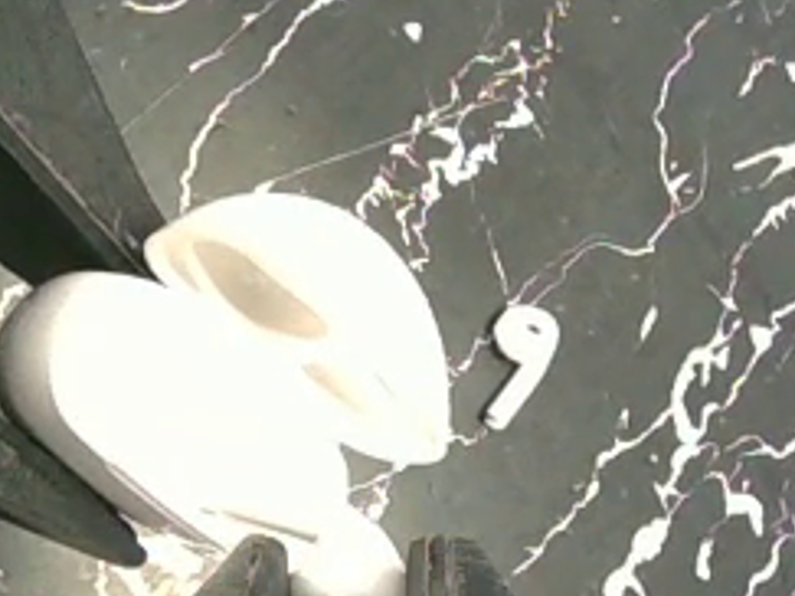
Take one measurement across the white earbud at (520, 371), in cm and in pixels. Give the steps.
Real size ≈ 2.8 cm
Edge pixels: (516, 413), (528, 306)
Size in pixels = √((528 - 516)² + (413 - 306)²) = 108 px
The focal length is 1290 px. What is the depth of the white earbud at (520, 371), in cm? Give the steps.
Distance from the camera = focal length · real size / size in pixels = 1290 · 2.8 / 108 = 33.4 cm
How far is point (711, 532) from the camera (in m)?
0.368
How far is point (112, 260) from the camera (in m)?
0.152
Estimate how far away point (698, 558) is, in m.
0.366
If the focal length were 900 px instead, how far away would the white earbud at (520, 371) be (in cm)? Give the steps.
Distance from the camera = focal length · real size / size in pixels = 900 · 2.8 / 108 = 23.3 cm
